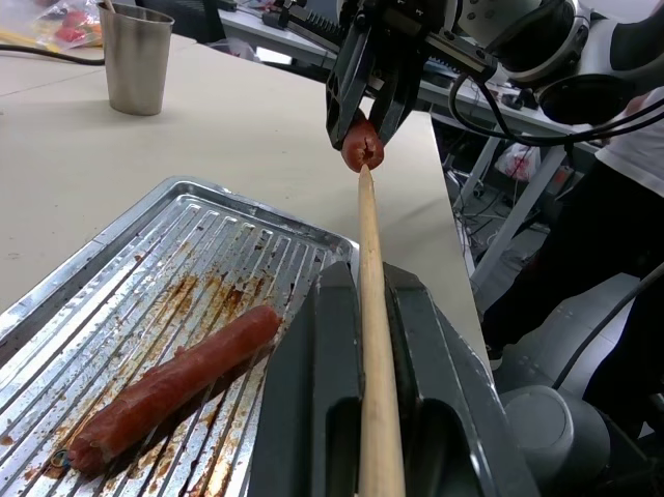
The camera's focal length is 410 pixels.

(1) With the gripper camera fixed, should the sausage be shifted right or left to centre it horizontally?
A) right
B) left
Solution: A
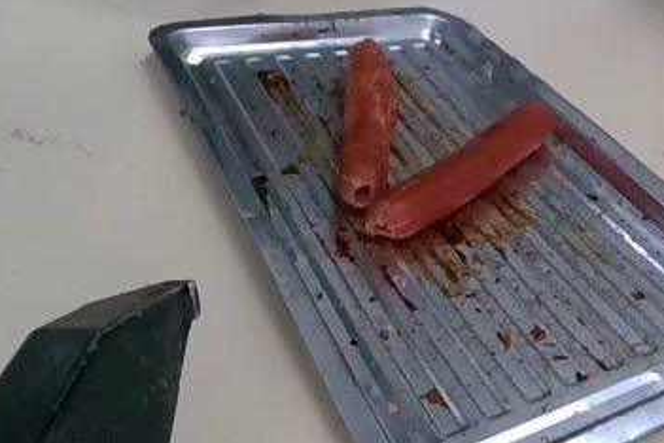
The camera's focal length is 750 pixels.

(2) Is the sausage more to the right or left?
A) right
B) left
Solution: A
